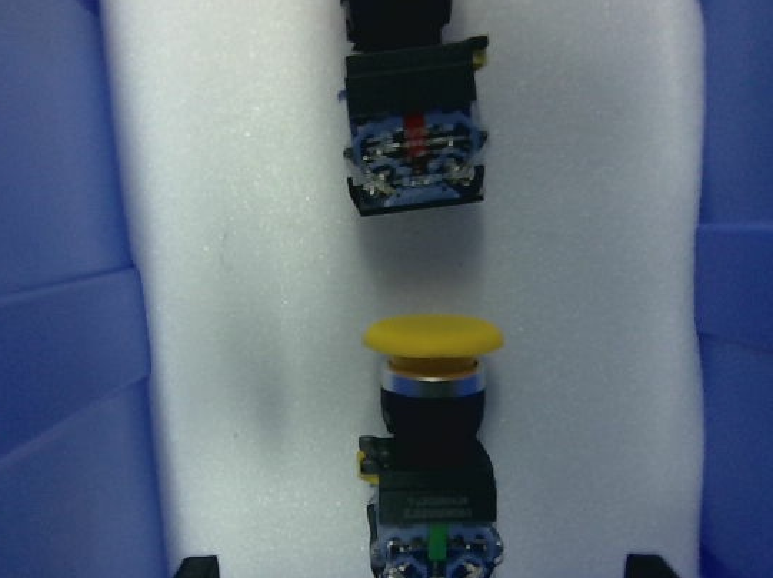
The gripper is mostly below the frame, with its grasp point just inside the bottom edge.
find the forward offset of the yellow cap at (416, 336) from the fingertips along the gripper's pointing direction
Approx. 0.029 meters.

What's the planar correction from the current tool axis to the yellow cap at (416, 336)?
0.001 meters left, 0.053 meters up.

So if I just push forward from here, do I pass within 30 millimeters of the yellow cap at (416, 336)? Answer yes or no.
No.

